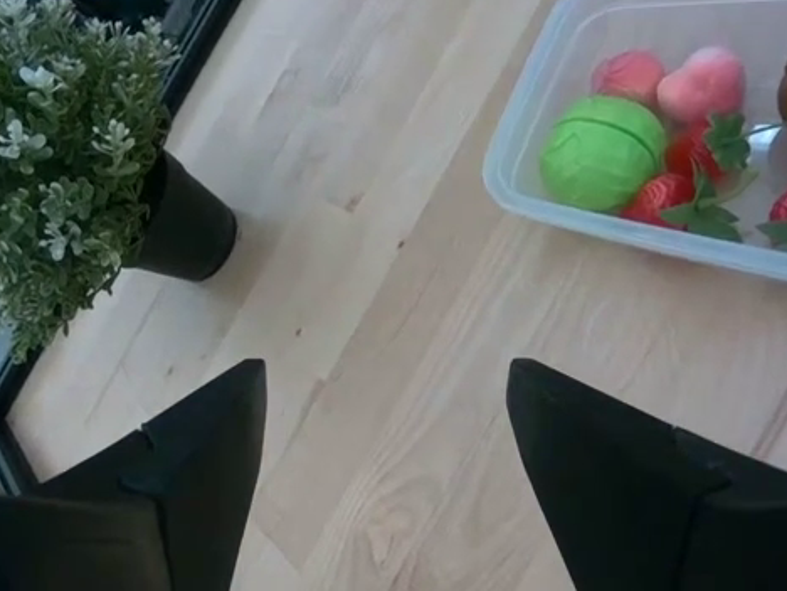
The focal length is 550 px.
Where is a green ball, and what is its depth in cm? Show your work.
Pixel: (601, 159)
Endpoints: (564, 116), (638, 190)
Apparent size = √((638 - 564)² + (190 - 116)²) = 105 px
Physical size ≈ 4.6 cm
Distance = focal length · physical size / apparent size = 550 · 4.6 / 105 = 24.1 cm
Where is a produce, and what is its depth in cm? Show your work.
Pixel: (702, 91)
Endpoints: (693, 54), (708, 113)
Apparent size = √((708 - 693)² + (113 - 54)²) = 61 px
Physical size ≈ 2.7 cm
Distance = focal length · physical size / apparent size = 550 · 2.7 / 61 = 24.3 cm
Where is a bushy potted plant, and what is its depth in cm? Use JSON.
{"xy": [10, 164], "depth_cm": 25.9}
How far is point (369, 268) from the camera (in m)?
0.329
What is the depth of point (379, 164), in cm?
35.1
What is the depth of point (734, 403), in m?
0.211
